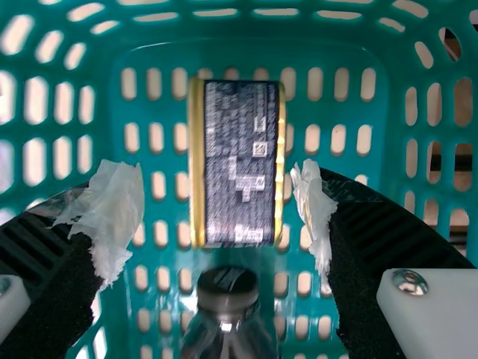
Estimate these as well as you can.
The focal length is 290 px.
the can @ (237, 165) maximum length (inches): 3.5
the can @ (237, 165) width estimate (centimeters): 5.1
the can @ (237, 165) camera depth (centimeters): 15.5
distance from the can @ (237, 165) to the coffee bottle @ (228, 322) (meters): 0.095
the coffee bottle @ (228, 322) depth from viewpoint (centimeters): 17.3
